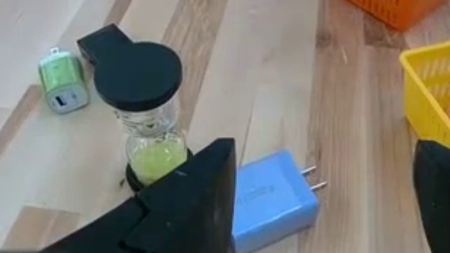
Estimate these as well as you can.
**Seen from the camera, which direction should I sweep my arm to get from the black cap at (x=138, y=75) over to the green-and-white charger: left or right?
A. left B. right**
A

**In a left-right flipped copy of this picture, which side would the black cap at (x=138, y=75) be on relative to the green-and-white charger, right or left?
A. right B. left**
B

